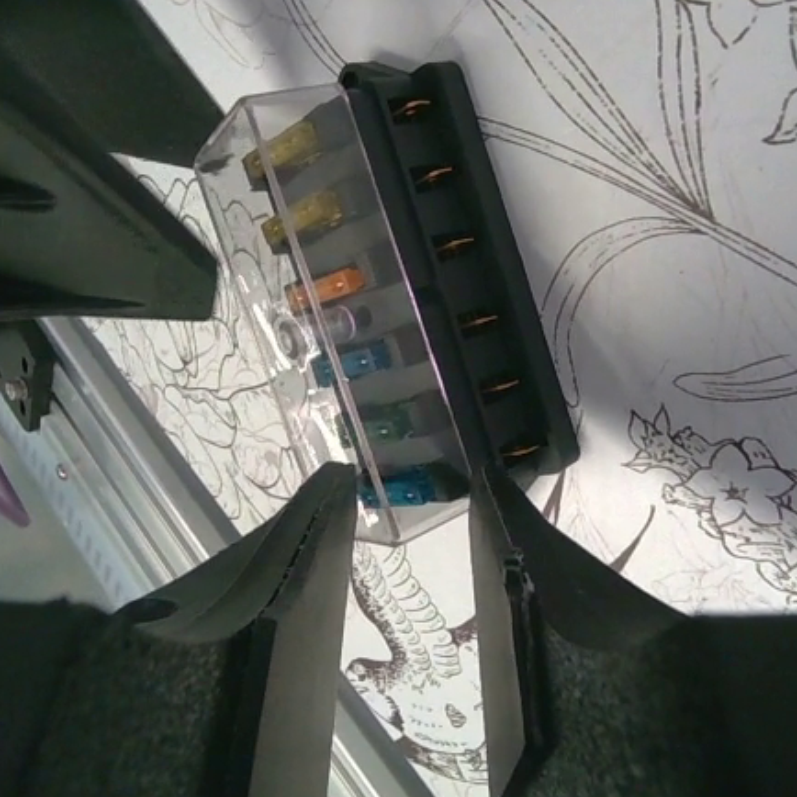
Please estimate how far the yellow fuse at [318, 212] lies ahead of the gripper tips along its pointing axis. Reply in plain English.
41 millimetres.
Must the end effector translate rightward to align with the yellow fuse at [318, 212]? Reply YES or NO.
NO
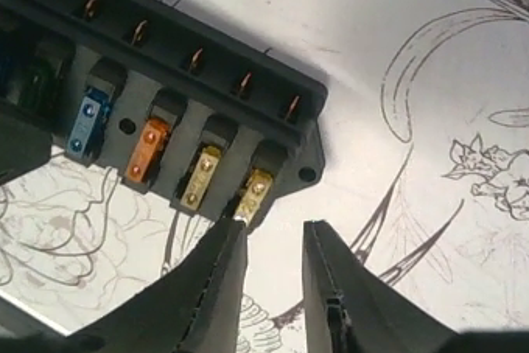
Please estimate how far the yellow fuse at [209, 156] lies ahead of the gripper tips along its pointing axis. Reply in plain English.
25 millimetres.
Must the end effector translate rightward to align with the yellow fuse at [209, 156]? Reply YES or NO.
NO
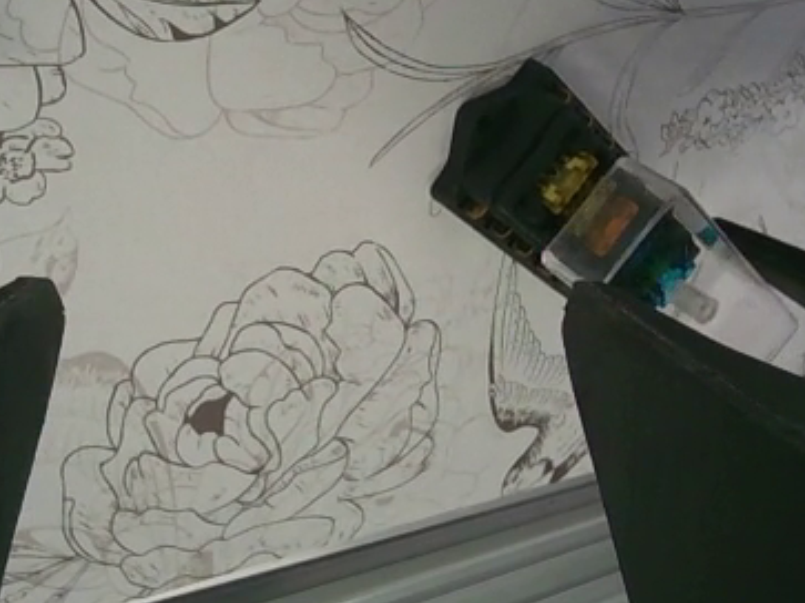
Please estimate how far the yellow fuse at [557, 187] lies ahead of the gripper tips along its pointing axis. Reply in plain English.
82 millimetres.
Must the end effector translate rightward to align with the yellow fuse at [557, 187]? Reply YES or NO.
YES
